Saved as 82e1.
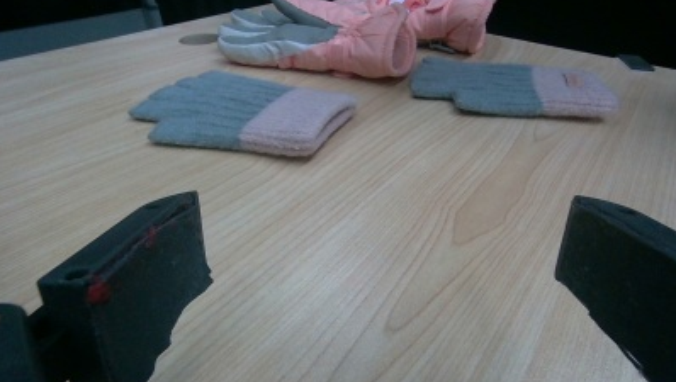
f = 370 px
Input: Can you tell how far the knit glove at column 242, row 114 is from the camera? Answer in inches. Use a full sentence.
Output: The depth of the knit glove at column 242, row 114 is 10.2 inches.
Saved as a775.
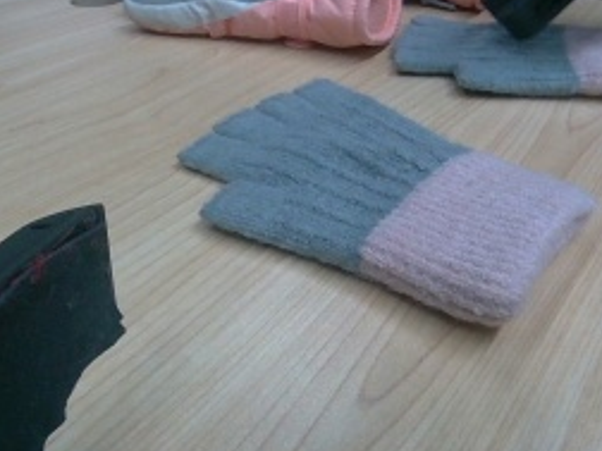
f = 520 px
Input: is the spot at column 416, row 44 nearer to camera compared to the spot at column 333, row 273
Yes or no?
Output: No.
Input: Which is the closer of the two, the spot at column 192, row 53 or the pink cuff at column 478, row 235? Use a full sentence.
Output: Between the pink cuff at column 478, row 235 and the spot at column 192, row 53, the nearer to the camera turns out to be the pink cuff at column 478, row 235.
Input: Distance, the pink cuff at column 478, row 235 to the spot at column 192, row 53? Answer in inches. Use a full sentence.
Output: From the pink cuff at column 478, row 235 to the spot at column 192, row 53 it is 9.7 inches.
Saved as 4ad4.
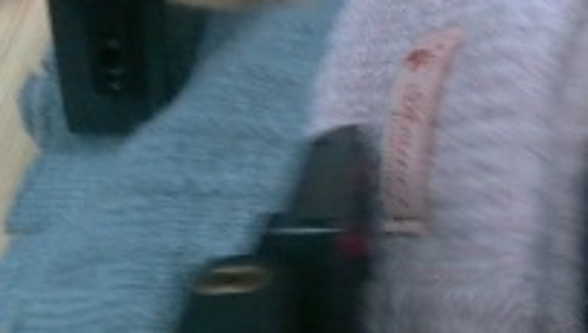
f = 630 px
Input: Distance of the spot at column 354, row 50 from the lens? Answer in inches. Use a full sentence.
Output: By my estimate, the spot at column 354, row 50 is 4.5 inches from the camera.
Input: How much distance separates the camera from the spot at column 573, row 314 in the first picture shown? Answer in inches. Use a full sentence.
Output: The range from the camera to the spot at column 573, row 314 in the first picture shown is 5.7 inches.
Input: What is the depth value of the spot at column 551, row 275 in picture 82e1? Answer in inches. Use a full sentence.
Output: The range from the camera to the spot at column 551, row 275 in picture 82e1 is 6.3 inches.
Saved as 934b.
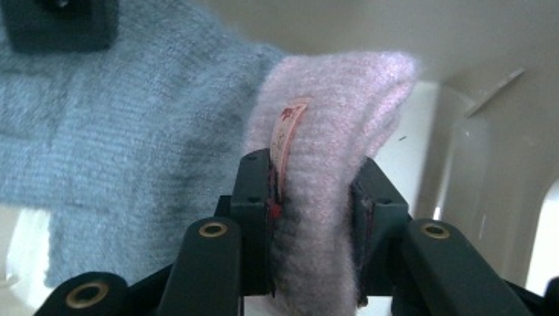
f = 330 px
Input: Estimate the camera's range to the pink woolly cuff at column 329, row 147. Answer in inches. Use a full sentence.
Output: By my estimate, the pink woolly cuff at column 329, row 147 is 3.4 inches from the camera.
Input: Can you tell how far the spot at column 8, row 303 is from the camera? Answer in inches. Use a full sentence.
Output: The image puts the spot at column 8, row 303 at a depth of 7.4 inches.
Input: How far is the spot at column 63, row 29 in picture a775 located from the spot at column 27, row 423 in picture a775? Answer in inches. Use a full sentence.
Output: In the real scene, the spot at column 63, row 29 in picture a775 and the spot at column 27, row 423 in picture a775 are separated by 15.0 inches, point to point.
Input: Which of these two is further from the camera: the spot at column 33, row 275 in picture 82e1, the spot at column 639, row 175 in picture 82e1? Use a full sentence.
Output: Between the spot at column 639, row 175 in picture 82e1 and the spot at column 33, row 275 in picture 82e1, the one that lies farther from the camera is the spot at column 639, row 175 in picture 82e1.
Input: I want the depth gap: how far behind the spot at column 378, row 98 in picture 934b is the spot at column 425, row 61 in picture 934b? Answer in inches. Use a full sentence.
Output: The camera's distance to the spot at column 425, row 61 in picture 934b is greater than its distance to the spot at column 378, row 98 in picture 934b by 2.2 inches.
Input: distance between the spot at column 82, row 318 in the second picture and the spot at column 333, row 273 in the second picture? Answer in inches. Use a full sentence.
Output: The 3D distance between the spot at column 82, row 318 in the second picture and the spot at column 333, row 273 in the second picture comes to 4.2 inches.
